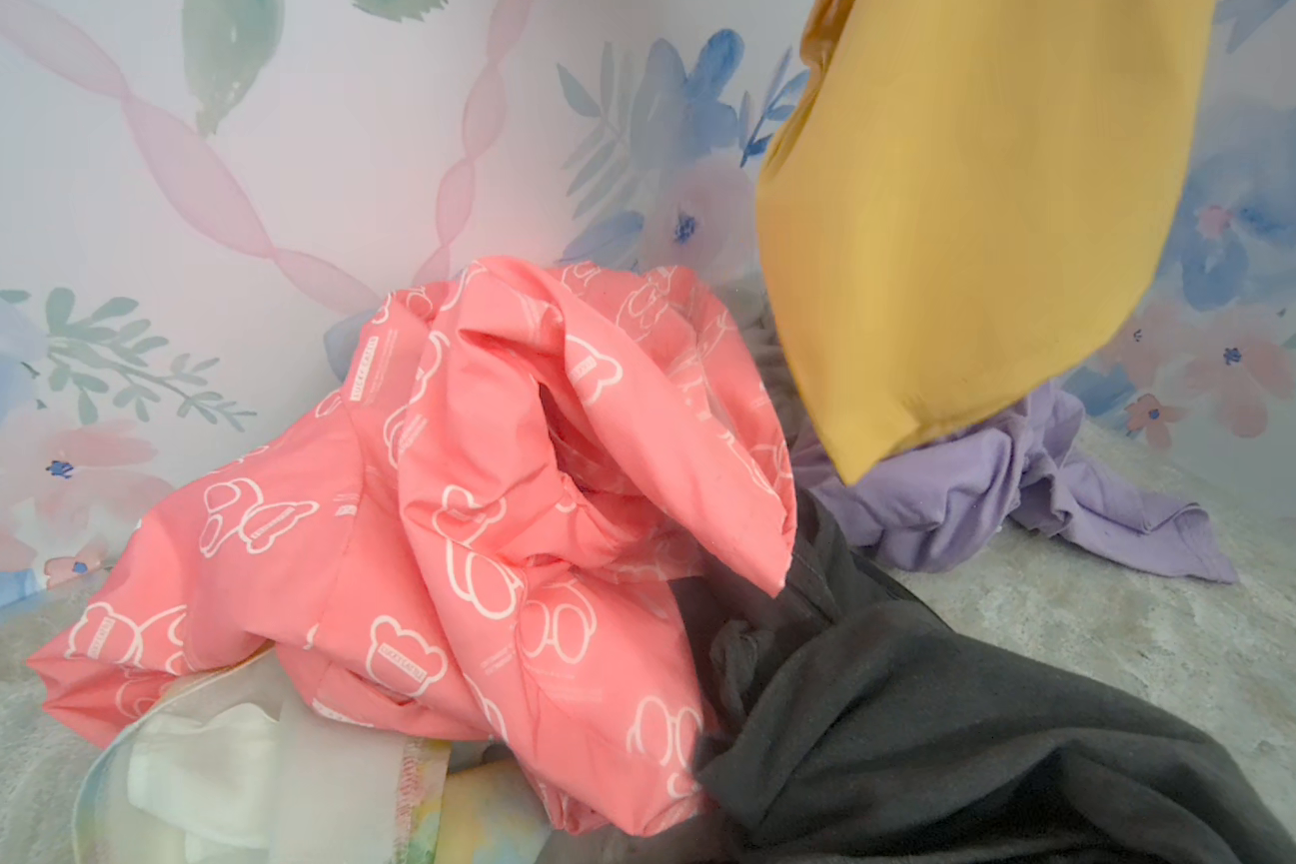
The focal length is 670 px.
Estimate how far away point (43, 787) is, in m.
0.336
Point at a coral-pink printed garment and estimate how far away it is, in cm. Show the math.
Position in the image: (455, 539)
Edge pixels: (388, 728), (476, 263)
Span in pixels = sqrt((476 - 388)^2 + (728 - 263)^2) = 473 px
Physical span ≈ 17.8 cm
Depth = focal length * physical span / span in pixels = 670 * 17.8 / 473 = 25.2 cm
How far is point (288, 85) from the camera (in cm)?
37.3
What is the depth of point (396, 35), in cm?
39.1
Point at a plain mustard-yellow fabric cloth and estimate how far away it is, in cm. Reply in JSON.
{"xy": [981, 152], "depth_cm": 24.2}
